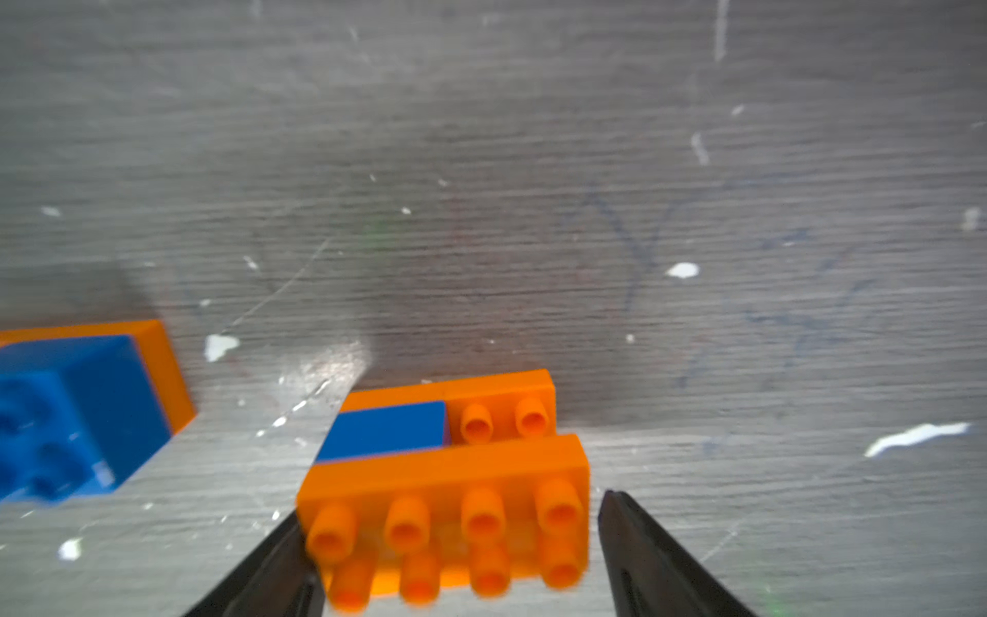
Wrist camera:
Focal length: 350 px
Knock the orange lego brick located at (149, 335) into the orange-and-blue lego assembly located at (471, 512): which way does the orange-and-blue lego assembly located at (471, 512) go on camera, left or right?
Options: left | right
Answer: right
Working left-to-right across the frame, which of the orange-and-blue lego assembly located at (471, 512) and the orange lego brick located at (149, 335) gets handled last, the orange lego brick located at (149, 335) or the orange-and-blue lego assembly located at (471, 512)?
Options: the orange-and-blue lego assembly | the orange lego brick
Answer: the orange-and-blue lego assembly
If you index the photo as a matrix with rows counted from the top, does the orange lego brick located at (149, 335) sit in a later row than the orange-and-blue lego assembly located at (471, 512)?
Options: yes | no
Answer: no
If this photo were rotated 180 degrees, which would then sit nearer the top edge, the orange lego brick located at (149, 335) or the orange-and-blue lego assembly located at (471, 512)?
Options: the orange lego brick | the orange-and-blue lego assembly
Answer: the orange-and-blue lego assembly
